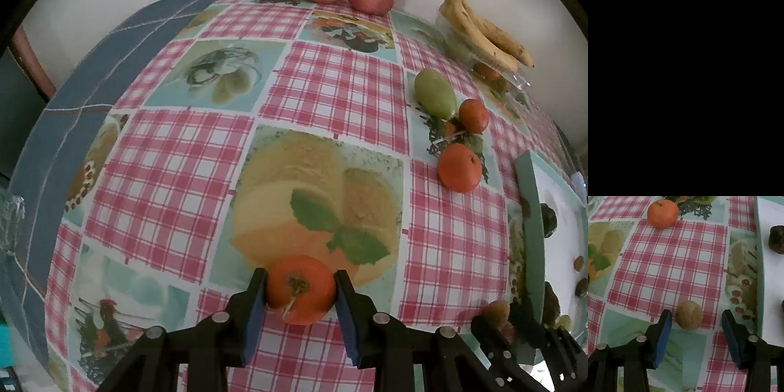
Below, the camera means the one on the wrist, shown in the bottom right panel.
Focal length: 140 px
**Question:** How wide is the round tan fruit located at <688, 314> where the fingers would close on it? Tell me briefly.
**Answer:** Roughly 2.3 cm.

